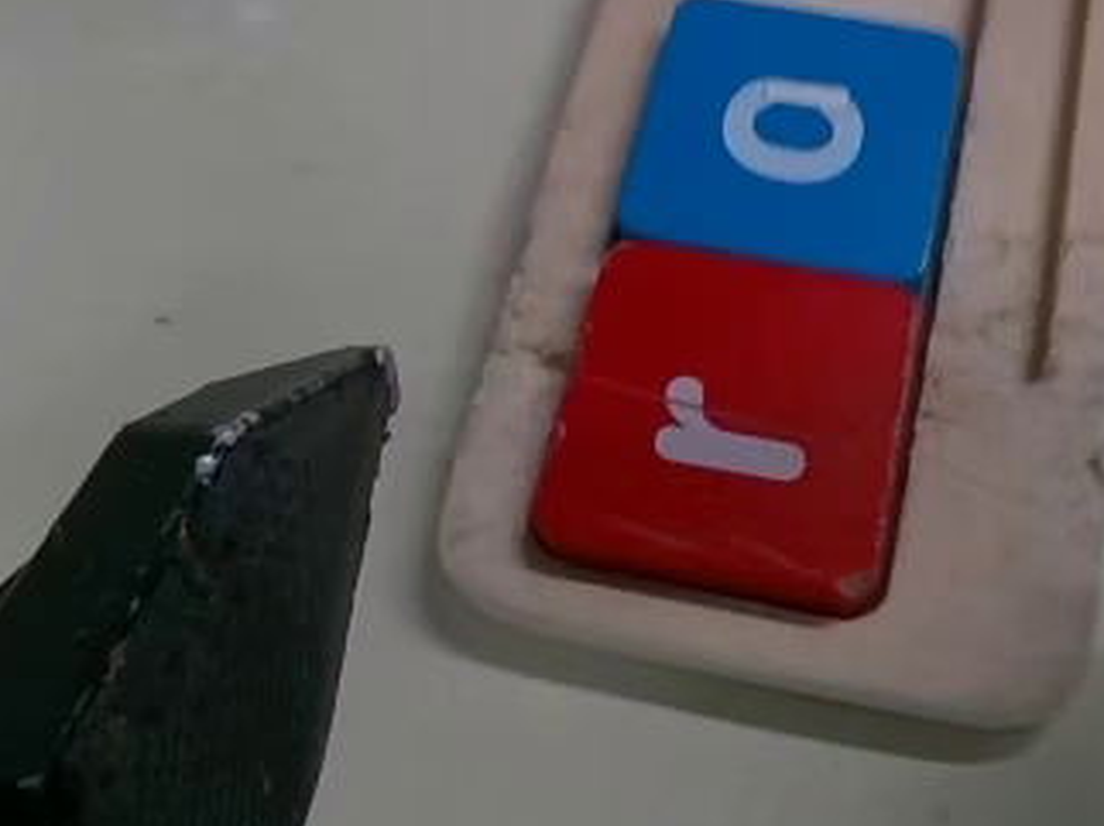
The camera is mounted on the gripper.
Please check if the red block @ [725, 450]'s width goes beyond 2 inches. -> no
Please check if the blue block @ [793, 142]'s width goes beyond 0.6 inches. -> yes
